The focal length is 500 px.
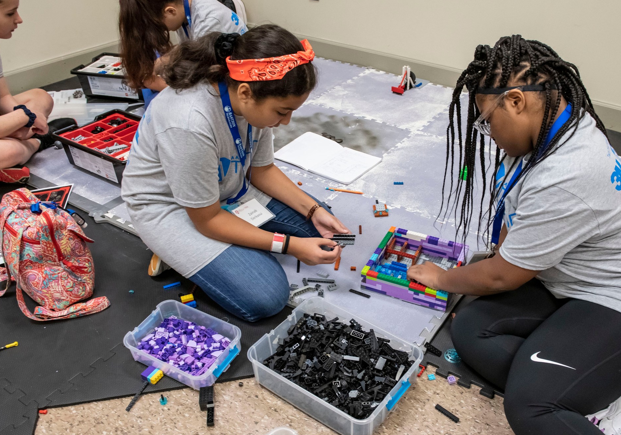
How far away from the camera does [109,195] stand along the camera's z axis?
2.89 metres

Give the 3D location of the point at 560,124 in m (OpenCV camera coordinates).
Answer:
(0.74, -0.28, 1.46)

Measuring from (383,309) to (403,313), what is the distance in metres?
0.08

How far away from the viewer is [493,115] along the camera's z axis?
1.50 metres

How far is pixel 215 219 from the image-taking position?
195cm

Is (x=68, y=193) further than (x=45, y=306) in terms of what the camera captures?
Yes

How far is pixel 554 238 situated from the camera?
1471mm

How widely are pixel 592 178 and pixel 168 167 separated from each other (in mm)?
1383

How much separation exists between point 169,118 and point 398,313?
1.21 meters

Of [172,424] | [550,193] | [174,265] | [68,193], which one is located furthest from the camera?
[68,193]

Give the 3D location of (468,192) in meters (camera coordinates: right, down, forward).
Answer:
(0.60, -0.10, 1.89)

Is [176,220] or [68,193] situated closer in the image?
[176,220]

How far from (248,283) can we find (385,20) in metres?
3.23

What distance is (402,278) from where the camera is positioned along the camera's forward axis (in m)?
2.15

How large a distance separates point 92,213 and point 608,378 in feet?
8.12

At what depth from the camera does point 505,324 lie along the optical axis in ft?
5.74

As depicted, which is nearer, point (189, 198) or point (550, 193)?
point (550, 193)

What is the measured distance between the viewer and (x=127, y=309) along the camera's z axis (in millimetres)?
2165

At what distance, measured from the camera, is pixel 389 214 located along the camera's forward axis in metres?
2.68

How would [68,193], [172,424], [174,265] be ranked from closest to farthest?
[172,424] → [174,265] → [68,193]

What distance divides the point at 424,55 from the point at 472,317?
3057mm

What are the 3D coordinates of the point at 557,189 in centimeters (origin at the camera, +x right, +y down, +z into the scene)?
(71, -8, 142)

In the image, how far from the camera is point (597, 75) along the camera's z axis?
3483 mm
